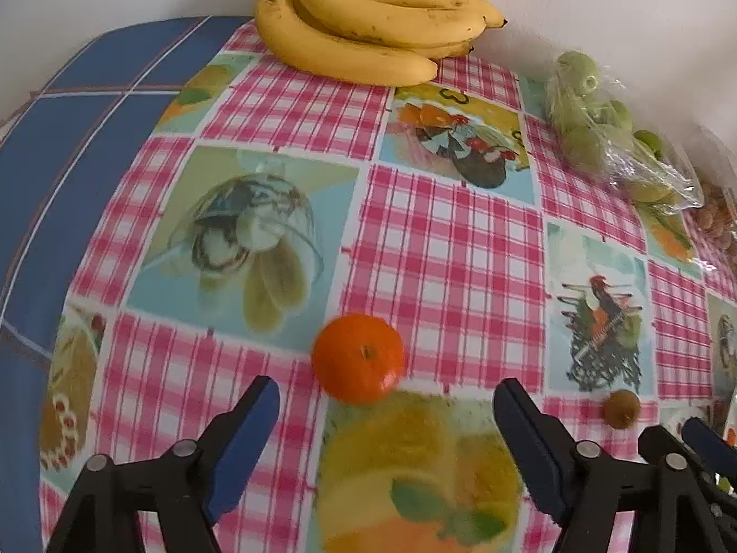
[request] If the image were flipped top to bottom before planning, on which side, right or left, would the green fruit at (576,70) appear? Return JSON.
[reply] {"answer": "right"}
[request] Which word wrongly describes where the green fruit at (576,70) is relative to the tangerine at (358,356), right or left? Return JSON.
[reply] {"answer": "left"}
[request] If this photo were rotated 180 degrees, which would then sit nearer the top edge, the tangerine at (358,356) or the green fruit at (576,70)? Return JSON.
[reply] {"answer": "the tangerine"}
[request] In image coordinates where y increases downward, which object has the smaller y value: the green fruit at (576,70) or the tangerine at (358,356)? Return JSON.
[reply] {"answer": "the green fruit"}
